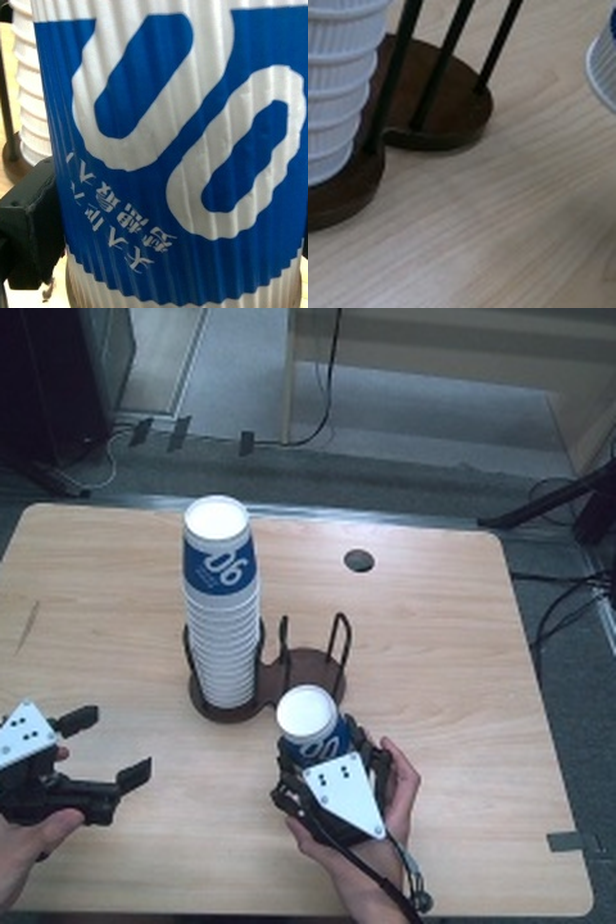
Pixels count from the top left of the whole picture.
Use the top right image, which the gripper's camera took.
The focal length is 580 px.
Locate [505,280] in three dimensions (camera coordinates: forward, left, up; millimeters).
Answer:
(265, -18, -56)

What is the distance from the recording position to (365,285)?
23.3cm

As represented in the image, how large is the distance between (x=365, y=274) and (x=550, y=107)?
8.05 inches

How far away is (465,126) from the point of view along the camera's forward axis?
32.9 cm

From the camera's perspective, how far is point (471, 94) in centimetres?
35.7

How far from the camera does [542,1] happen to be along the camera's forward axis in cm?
54.8

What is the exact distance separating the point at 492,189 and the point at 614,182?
3.25 inches

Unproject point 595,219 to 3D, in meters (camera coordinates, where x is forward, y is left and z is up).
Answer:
(0.322, -0.068, -0.034)

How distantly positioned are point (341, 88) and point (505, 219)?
116 mm

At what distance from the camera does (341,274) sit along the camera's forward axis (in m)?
0.23

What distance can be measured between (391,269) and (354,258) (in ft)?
0.05

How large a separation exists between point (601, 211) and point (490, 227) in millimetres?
72

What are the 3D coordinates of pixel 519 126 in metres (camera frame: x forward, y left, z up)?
(0.370, -0.033, 0.017)

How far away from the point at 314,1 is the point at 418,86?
156 mm

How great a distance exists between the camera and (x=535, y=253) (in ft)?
0.94

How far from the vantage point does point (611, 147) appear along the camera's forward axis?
38.6cm

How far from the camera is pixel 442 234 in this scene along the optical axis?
0.27m

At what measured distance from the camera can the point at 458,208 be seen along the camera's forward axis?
0.954 feet
